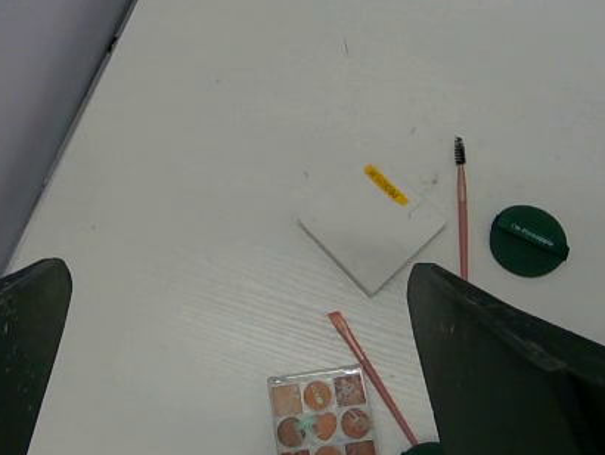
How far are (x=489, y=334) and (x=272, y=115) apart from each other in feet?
1.235

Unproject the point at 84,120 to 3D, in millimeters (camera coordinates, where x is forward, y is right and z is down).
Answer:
(467, -182, -89)

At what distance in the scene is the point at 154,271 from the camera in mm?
424

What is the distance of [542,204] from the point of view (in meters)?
0.426

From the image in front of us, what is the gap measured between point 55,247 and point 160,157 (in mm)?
107

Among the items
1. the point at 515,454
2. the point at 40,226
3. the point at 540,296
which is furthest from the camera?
the point at 40,226

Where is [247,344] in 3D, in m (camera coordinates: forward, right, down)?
(0.404, -0.039, 0.082)

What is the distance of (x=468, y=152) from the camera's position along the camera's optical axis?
0.441 metres

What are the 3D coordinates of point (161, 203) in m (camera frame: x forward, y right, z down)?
(0.440, -0.109, -0.019)

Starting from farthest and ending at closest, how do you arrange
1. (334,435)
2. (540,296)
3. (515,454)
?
(540,296) → (334,435) → (515,454)

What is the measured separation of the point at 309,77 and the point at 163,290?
205mm

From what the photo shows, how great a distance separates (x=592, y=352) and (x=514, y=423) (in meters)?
0.016

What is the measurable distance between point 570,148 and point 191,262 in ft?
0.962

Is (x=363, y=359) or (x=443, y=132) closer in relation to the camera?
(x=363, y=359)

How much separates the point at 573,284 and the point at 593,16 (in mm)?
223

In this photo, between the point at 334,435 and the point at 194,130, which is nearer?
the point at 334,435

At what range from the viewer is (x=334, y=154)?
0.445 m

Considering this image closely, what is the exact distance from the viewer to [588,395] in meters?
0.073

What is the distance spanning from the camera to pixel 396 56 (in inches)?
18.47

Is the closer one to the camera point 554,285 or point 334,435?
point 334,435

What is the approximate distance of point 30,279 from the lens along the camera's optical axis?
123mm

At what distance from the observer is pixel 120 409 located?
39.5 cm

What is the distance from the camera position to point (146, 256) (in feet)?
1.402
